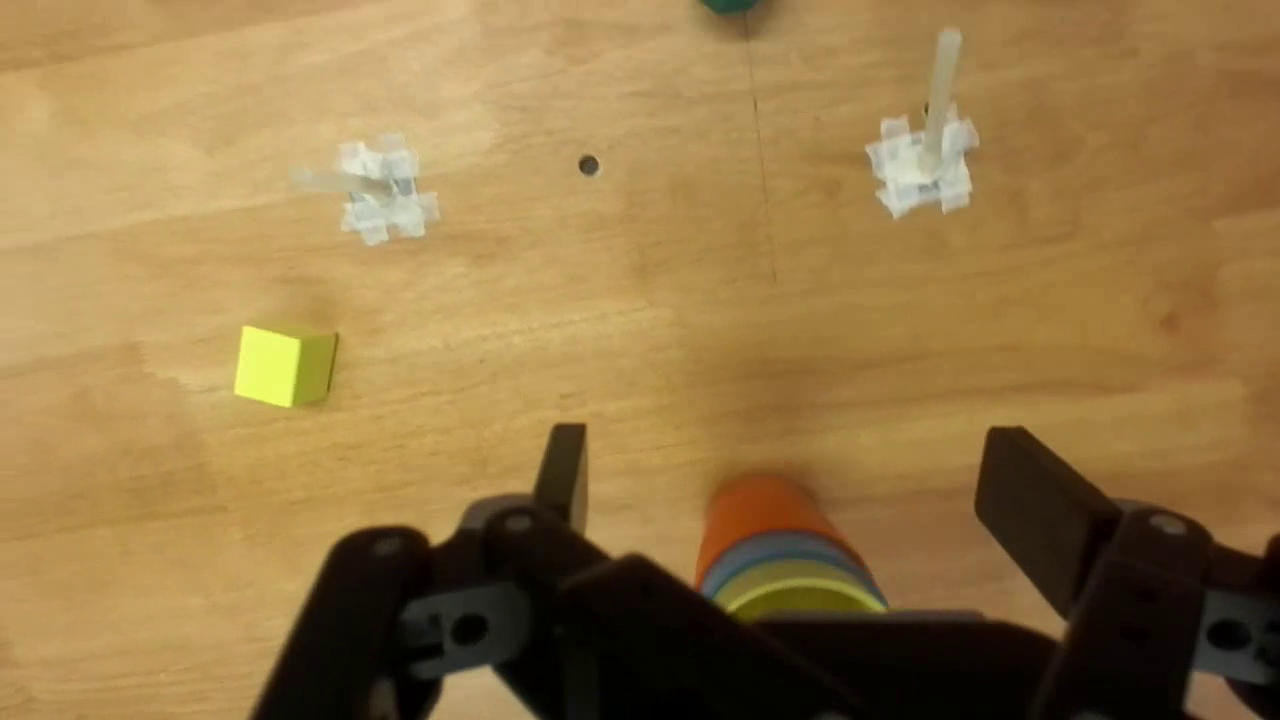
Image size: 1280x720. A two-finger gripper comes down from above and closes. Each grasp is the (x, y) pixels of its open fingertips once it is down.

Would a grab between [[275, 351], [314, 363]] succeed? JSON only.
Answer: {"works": false, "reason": "too_narrow"}

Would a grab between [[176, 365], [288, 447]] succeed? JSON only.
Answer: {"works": false, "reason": "misses"}

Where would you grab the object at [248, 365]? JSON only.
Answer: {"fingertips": [[238, 339], [350, 378]]}

